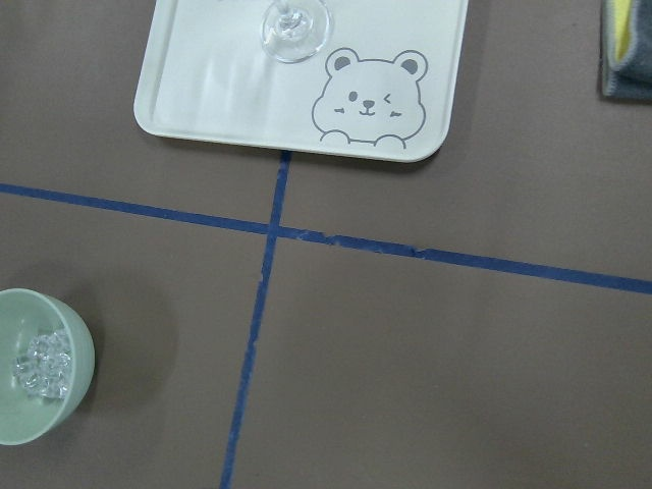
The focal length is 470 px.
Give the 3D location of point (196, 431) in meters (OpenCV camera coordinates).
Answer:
(-0.113, 0.162, 0.404)

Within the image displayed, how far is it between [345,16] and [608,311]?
327 millimetres

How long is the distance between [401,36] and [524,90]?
114 mm

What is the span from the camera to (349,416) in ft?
1.25

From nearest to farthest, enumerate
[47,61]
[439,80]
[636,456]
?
1. [636,456]
2. [439,80]
3. [47,61]

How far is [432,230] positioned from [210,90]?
0.25m

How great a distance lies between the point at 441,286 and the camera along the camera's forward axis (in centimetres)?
37.8

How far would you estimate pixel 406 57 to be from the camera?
40.8cm

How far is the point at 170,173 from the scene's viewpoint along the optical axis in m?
0.45

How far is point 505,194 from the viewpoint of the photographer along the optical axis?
0.38m

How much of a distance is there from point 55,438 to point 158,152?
282 millimetres

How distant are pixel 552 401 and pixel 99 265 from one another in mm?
408

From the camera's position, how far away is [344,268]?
397 mm

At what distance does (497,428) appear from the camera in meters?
0.36

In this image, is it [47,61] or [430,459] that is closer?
[430,459]

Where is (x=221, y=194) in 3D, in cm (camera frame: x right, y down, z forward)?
(-9.7, -4.5, 43.1)

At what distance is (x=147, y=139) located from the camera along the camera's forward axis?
17.91 inches

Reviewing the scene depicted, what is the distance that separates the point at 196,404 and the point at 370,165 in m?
0.26

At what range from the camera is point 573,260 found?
361mm

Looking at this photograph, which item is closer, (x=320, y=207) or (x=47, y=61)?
(x=320, y=207)

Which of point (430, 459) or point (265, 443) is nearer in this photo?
point (430, 459)

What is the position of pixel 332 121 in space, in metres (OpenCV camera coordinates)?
(0.005, -0.107, 0.414)

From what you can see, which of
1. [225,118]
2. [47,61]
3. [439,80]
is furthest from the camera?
[47,61]
